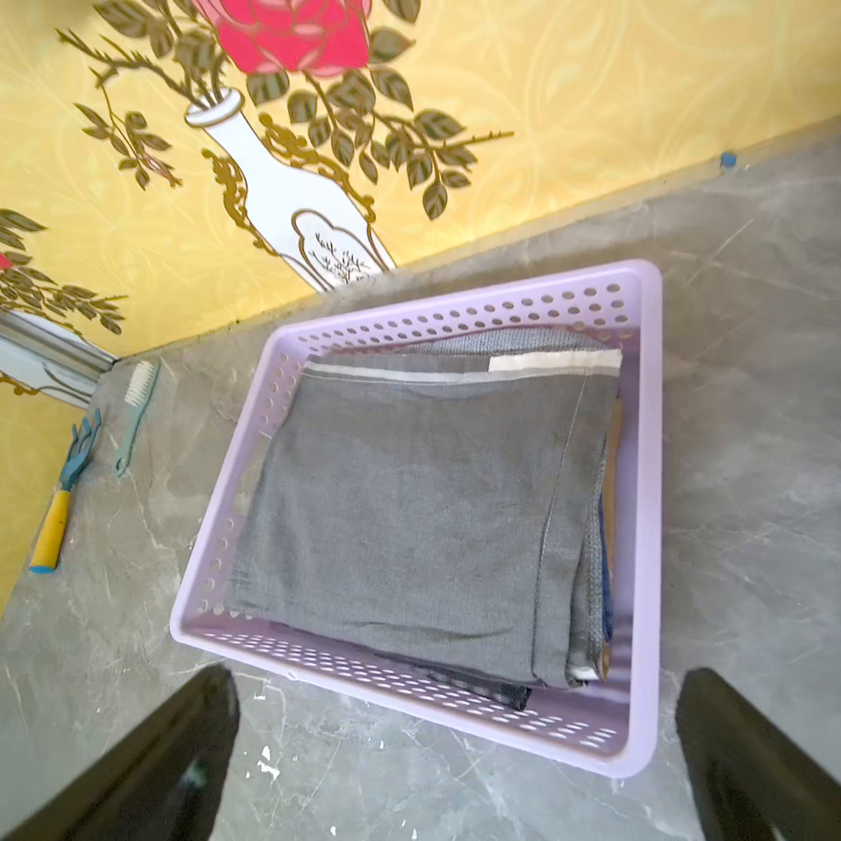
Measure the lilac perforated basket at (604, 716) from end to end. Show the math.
Real size ≈ 26.0 cm
Endpoints: (403, 711), (536, 278)
Apparent size = √((536 - 403)² + (711 - 278)²) = 453 px
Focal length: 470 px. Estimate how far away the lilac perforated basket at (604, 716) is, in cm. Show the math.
Distance = focal length × real size / apparent size = 470 × 26.0 / 453 = 27.0 cm
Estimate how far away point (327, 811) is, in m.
0.332
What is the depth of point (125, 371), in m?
0.740
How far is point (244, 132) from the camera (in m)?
0.435
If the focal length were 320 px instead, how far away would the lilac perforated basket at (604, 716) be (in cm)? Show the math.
Distance = focal length × real size / apparent size = 320 × 26.0 / 453 = 18.4 cm
